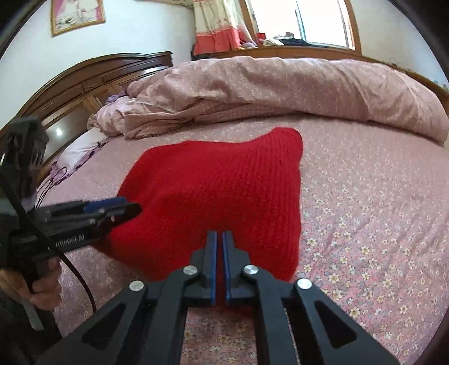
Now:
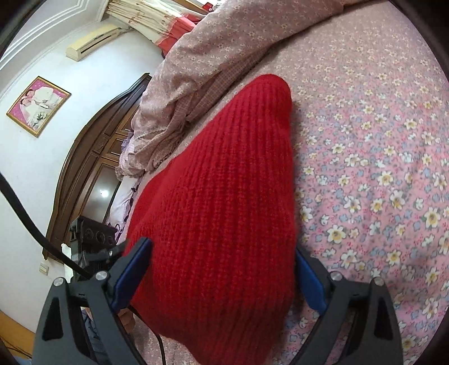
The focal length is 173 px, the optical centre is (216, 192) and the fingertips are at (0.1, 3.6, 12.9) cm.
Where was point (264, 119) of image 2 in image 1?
[290, 166]
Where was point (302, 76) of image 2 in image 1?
[312, 148]
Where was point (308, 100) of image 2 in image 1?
[310, 166]
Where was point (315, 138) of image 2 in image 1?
[307, 190]
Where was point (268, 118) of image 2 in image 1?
[292, 167]
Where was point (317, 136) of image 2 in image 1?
[309, 189]
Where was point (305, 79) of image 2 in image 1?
[313, 152]
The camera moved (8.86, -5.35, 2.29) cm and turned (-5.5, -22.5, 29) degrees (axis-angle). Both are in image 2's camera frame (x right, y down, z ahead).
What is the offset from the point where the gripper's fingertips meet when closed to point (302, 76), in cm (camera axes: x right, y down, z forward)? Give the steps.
Match in image 1: (312, 148)
Lens distortion: too large to triangulate
Depth by eye: about 17.0 cm
Right of the camera: about 11.4 cm
Down from the camera: about -15.4 cm
Offset = (right, down, depth) - fingertips = (11.4, -15.4, 17.0) - (0.1, 3.6, 12.9) = (11.3, -19.0, 4.1) cm
Between the fingers? no
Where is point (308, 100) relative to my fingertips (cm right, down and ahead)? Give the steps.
Match in image 1: (310, 166)
Lens distortion: noticeable, but triangulation still works here
Without the rotation = (310, 166) rotated by (5.5, 22.5, -29) degrees = (388, 55)
Disparity in x = 388 - 308 = 80 px
Pixels from centre = 388 - 216 = 172 px
Depth = (focal length * move right - pixels from centre * move ahead) / disparity = (173 * 8.86 - 172 * 2.29) / 80 = (1532.78 - 393.88) / 80 = 1138.9 / 80 = 14.2 cm
Right of the camera: about 9.6 cm
Down from the camera: about -9.6 cm
Offset = (right, down, depth) - fingertips = (9.6, -9.6, 14.2) - (0.1, 3.6, 12.9) = (9.5, -13.2, 1.3) cm
Between the fingers? no
